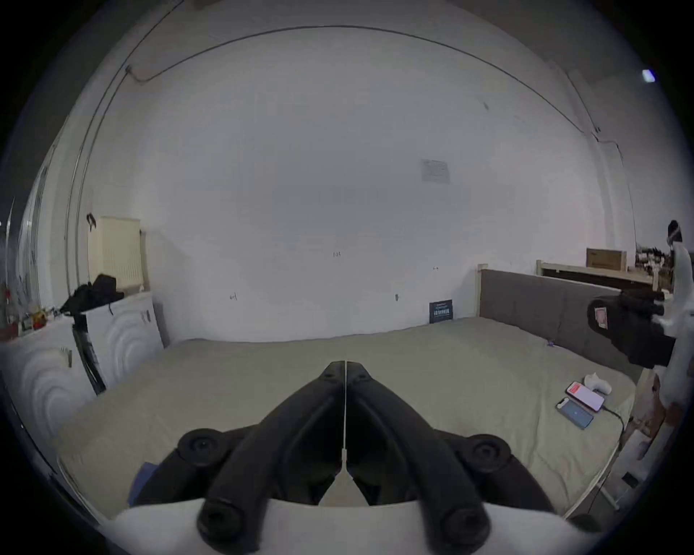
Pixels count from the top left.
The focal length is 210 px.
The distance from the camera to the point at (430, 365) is 72.1 cm.
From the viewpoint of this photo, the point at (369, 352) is 89.9 cm away.
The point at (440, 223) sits 118.3 cm from the camera.
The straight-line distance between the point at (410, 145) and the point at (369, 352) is 125.0 cm.
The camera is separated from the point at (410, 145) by 110.6 cm.
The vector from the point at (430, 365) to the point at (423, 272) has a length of 62.6 cm.
